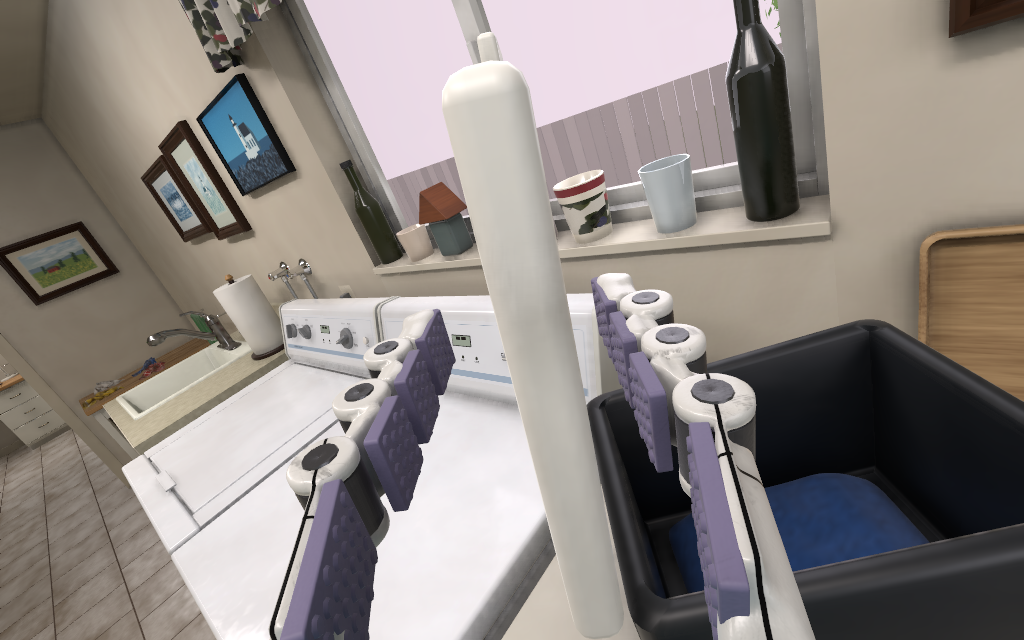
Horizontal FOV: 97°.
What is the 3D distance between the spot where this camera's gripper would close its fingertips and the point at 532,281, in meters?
0.048

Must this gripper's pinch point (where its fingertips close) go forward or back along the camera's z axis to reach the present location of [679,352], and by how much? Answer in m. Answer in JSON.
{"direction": "back", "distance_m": 0.046}

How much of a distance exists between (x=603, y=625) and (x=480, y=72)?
31.4 centimetres

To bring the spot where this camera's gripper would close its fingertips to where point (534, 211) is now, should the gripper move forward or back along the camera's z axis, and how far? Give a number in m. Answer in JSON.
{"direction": "forward", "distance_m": 0.030}

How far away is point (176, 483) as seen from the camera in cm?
117.4

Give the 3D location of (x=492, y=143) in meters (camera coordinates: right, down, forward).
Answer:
(-0.007, -0.065, 0.168)

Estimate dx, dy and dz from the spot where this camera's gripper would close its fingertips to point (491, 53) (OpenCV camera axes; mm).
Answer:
(-13, -145, 84)

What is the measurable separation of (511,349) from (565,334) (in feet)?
0.083

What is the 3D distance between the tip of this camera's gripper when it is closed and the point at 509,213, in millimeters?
58

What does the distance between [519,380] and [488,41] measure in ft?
0.563

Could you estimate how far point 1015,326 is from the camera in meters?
0.530

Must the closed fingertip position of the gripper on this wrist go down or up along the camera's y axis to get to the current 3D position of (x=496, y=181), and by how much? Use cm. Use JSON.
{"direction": "up", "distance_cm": 6.1}

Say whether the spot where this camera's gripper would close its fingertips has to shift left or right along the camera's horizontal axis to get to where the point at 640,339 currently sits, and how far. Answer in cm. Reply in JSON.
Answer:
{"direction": "right", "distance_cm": 3.0}

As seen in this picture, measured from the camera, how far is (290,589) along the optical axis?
0.070 meters

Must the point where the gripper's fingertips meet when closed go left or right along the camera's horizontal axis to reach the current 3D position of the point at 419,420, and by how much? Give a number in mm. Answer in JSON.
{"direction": "left", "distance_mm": 29}

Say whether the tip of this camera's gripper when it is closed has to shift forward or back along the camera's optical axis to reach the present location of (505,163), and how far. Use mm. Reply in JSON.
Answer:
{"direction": "forward", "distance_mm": 21}

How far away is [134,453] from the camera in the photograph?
303.7 centimetres

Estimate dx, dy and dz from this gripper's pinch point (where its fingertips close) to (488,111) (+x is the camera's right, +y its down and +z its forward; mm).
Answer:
(-11, -83, 14)

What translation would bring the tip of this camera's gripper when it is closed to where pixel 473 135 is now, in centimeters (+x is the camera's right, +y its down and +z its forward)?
(-1.7, -7.6, 1.8)

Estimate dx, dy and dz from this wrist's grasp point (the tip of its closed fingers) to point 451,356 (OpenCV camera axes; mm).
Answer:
(-25, 5, 19)
